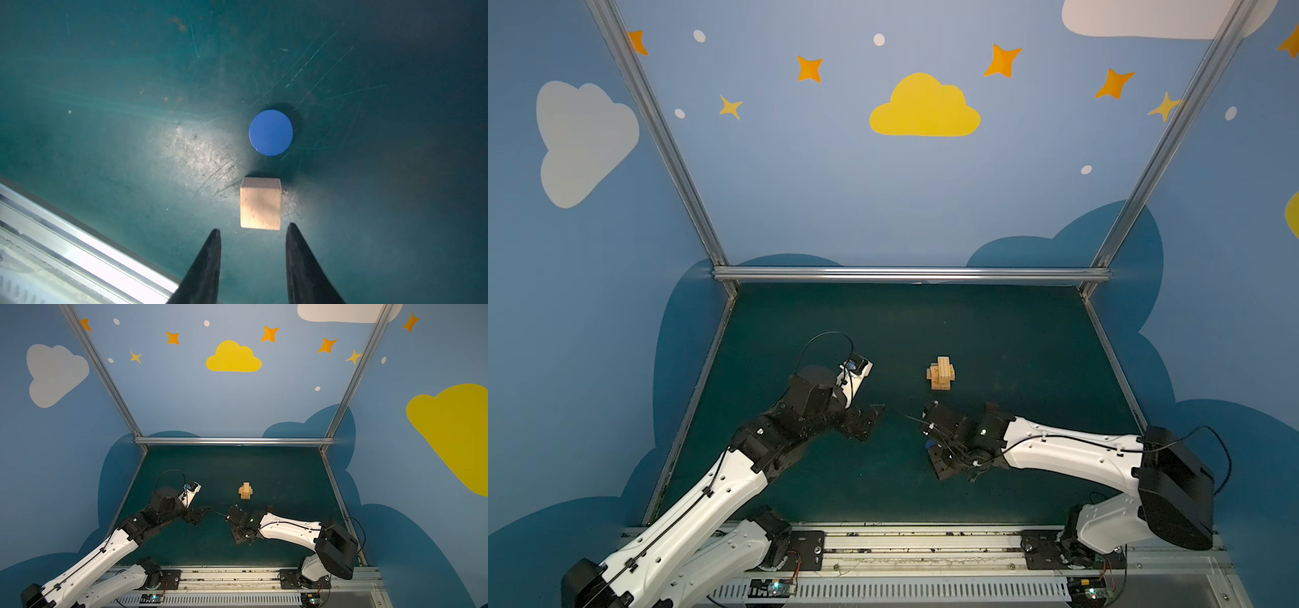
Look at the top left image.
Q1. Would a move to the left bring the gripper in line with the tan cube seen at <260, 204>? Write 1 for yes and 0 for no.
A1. 0

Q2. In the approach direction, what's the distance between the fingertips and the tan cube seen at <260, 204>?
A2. 28 millimeters

